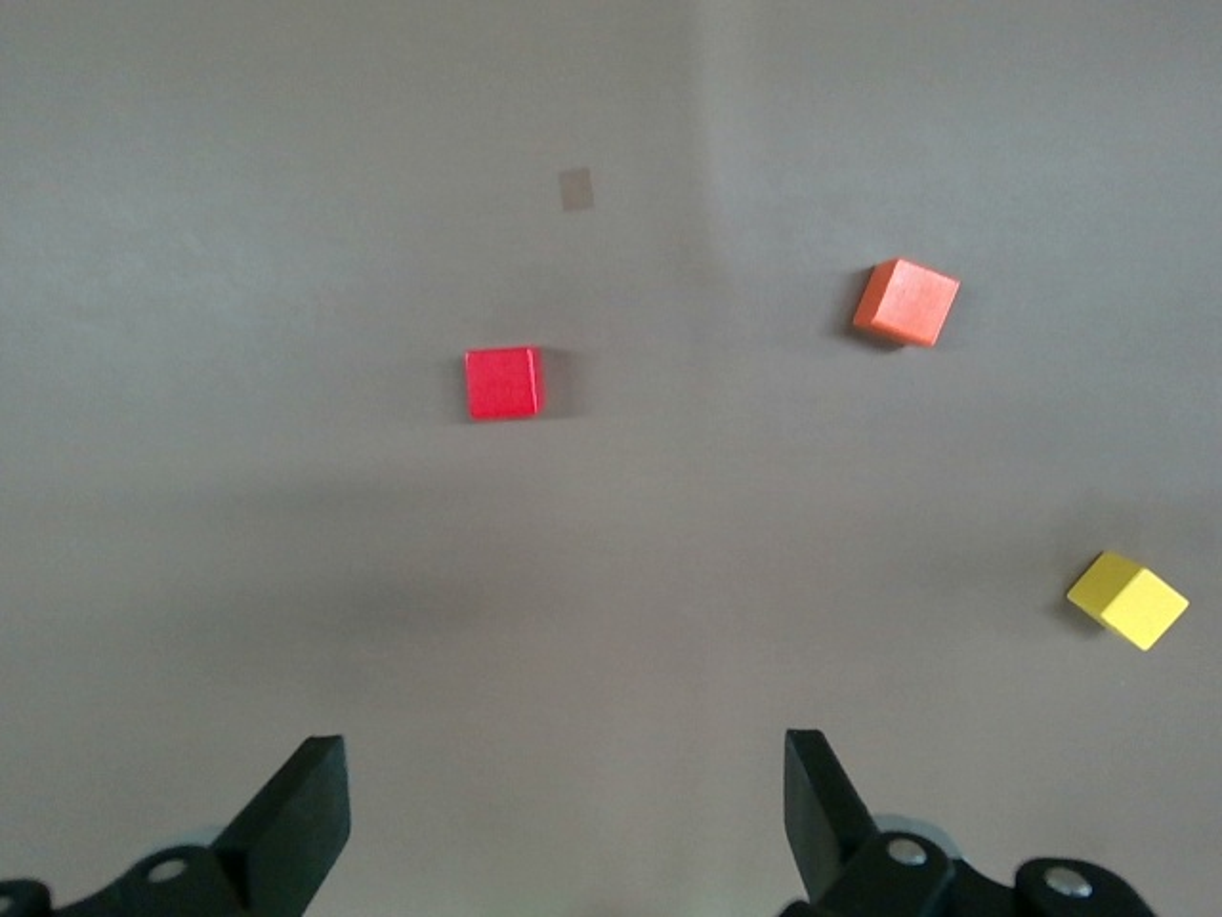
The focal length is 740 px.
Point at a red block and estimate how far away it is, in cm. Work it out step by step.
Position in the image: (503, 377)
Edges: (469, 386), (543, 380)
Span in the image = sqrt((543 - 469)^2 + (386 - 380)^2) = 74 px
Actual span ≈ 5.4 cm
Depth = focal length * actual span / span in the image = 740 * 5.4 / 74 = 54.0 cm
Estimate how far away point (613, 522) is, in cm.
60.1
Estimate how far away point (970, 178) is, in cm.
55.5
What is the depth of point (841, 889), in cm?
9.9
